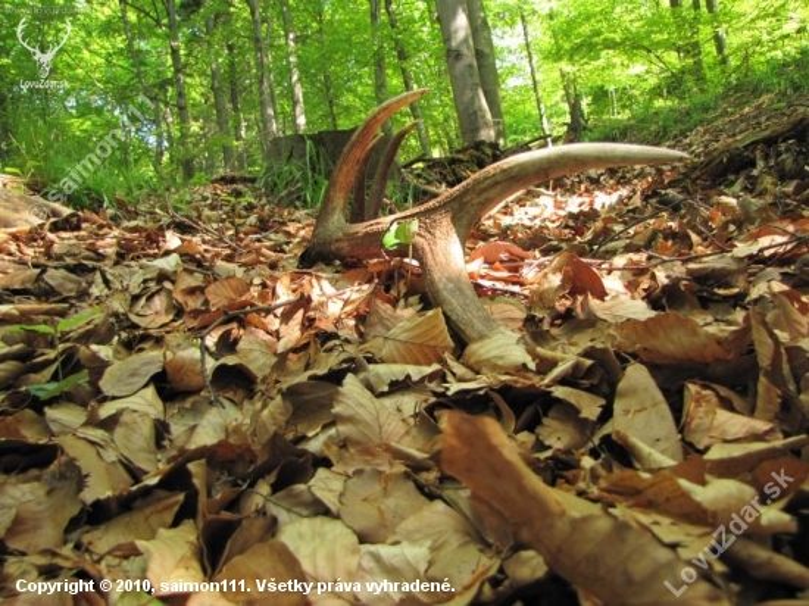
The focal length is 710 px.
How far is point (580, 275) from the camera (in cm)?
68.3
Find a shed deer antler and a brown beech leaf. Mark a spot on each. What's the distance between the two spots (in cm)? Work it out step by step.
Shed deer antler: pixel (452, 211), depth ~ 77.0 cm
Brown beech leaf: pixel (669, 340), depth ~ 52.3 cm
Offset in the image plane ~ 19.1 cm
Depth offset = 77.0 - 52.3 = 24.7 cm
Total distance = sqrt(offset in the image plane**2 + depth offset**2) = sqrt(19.1**2 + 24.7**2) = 31.2 cm
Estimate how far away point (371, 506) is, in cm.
44.6
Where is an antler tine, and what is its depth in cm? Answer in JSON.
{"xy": [361, 150], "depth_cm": 88.2}
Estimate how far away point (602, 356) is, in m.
0.536
